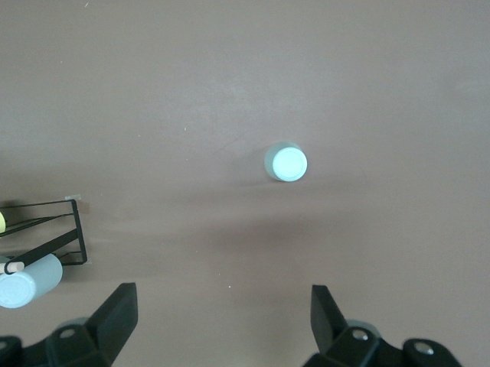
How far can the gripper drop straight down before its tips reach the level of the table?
approx. 41.1 centimetres
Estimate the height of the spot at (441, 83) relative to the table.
approx. 0.0 centimetres
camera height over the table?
approx. 56.4 centimetres
